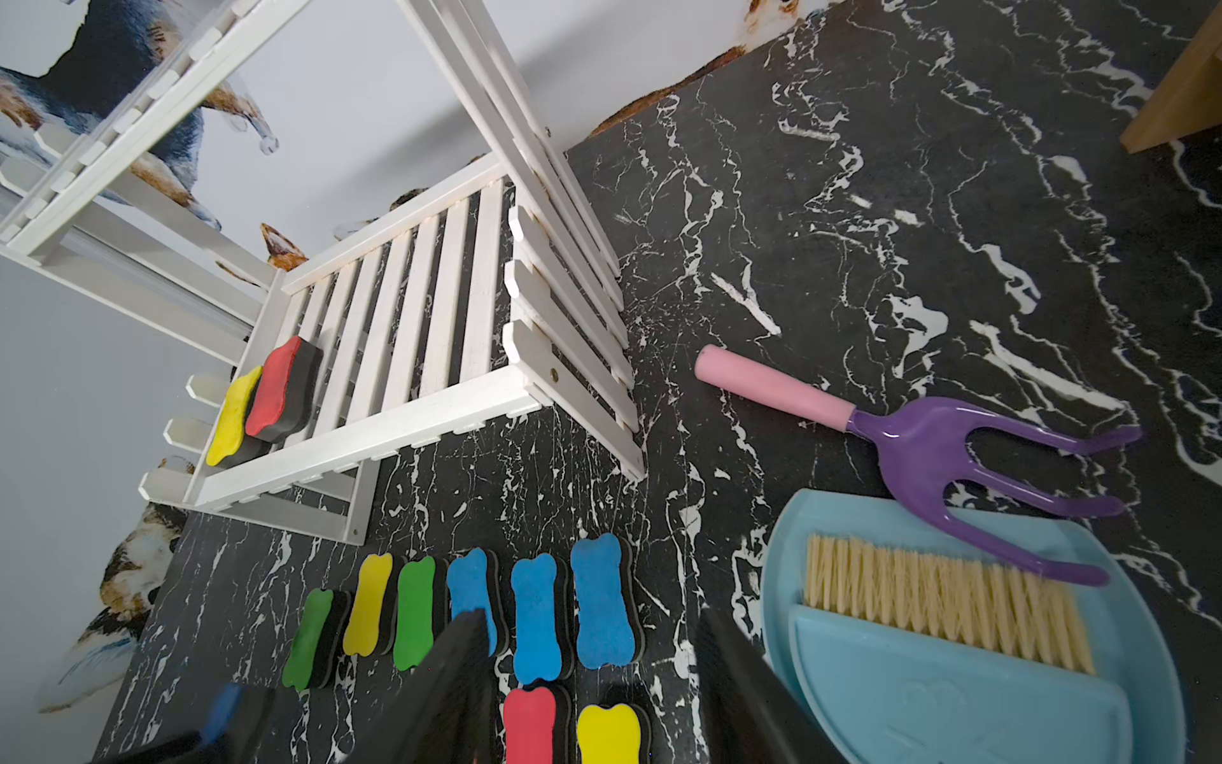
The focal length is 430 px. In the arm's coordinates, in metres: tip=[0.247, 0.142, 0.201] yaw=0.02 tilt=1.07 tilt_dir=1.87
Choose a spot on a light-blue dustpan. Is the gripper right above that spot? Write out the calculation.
Light-blue dustpan: at (905, 696)
Where the gripper would land: (755, 651)
Error right in the image ≈ 0.066 m
Error up in the image ≈ -0.017 m
Image right, in the arm's axes = (cos(yaw), sin(yaw)) = (cos(0.02), sin(0.02)) = (1.000, 0.020)
Image up, in the arm's axes = (-sin(yaw), cos(yaw)) = (-0.020, 1.000)
Move = error right * image right + error up * image up = 0.066 * (1.000, 0.020) + (-0.017) * (-0.020, 1.000) = (0.066, -0.016) m
Target = tip + move = (0.247, 0.142) + (0.066, -0.016) = (0.313, 0.126) m
Length of the move = sqrt(0.066^2 + (-0.016)^2) = 0.068 m
Lined up (within 0.02 m)? 0.068 >= 0.02, so no
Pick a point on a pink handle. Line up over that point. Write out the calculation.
Pink handle: at (753, 380)
Where the gripper would land: (755, 651)
Error right in the image ≈ 0.029 m
Error up in the image ≈ 0.145 m
Image right, in the arm's axes = (cos(yaw), sin(yaw)) = (cos(0.02), sin(0.02)) = (1.000, 0.020)
Image up, in the arm's axes = (-sin(yaw), cos(yaw)) = (-0.020, 1.000)
Move = error right * image right + error up * image up = 0.029 * (1.000, 0.020) + 0.145 * (-0.020, 1.000) = (0.026, 0.146) m
Target = tip + move = (0.247, 0.142) + (0.026, 0.146) = (0.273, 0.288) m
Length of the move = sqrt(0.026^2 + 0.146^2) = 0.148 m
Lined up to begin with (within 0.02 m)? 0.148 >= 0.02, so no
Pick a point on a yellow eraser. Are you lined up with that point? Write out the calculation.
Yellow eraser: at (608, 728)
Where the gripper would land: (755, 651)
Error right in the image ≈ -0.086 m
Error up in the image ≈ -0.036 m
Image right, in the arm's axes = (cos(yaw), sin(yaw)) = (cos(0.02), sin(0.02)) = (1.000, 0.020)
Image up, in the arm's axes = (-sin(yaw), cos(yaw)) = (-0.020, 1.000)
Move = error right * image right + error up * image up = -0.086 * (1.000, 0.020) + (-0.036) * (-0.020, 1.000) = (-0.085, -0.038) m
Target = tip + move = (0.247, 0.142) + (-0.085, -0.038) = (0.162, 0.104) m
Length of the move = sqrt((-0.085)^2 + (-0.038)^2) = 0.093 m
Lined up (within 0.02 m)? 0.093 >= 0.02, so no
